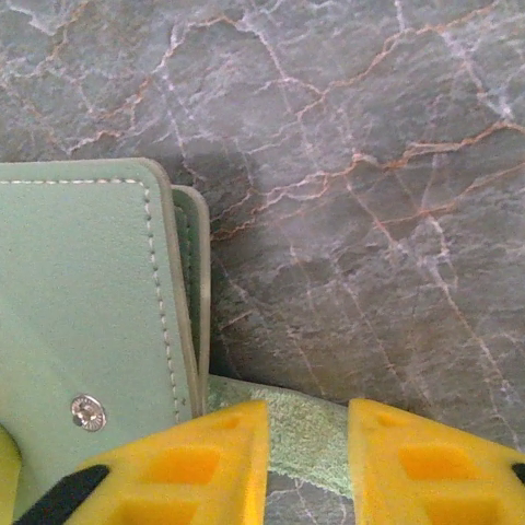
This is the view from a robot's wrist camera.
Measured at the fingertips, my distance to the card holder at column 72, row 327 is 0.054 m.
